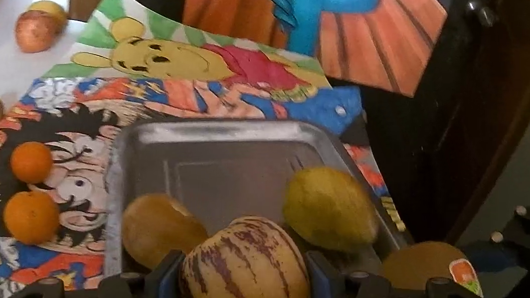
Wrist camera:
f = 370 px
Q1. Suppose the reddish apple was accidentally set down in the striped yellow fruit at (245, 279)'s spot. To return it, should it go left or right in this view?
A1. Left

Q2. Which way should a wrist camera swing, left or right, to re-center its view from the reddish apple to the yellow-green fruit at (329, 209)?
A2. Right

Q3. If this photo were flipped upside down, would the reddish apple appear below the striped yellow fruit at (245, 279)?
A3. Yes

Q4. If this photo were flipped upside down, would the yellow-green fruit at (329, 209) appear below the striped yellow fruit at (245, 279)?
A4. Yes

Q5. If this image were a map with north pointing up, which of the reddish apple or the yellow-green fruit at (329, 209) would lie further north?
A5. The reddish apple

Q6. In the camera image, the brownish-yellow fruit at (161, 232) is present on which side of the striped yellow fruit at (245, 279): right or left?
A6. Left

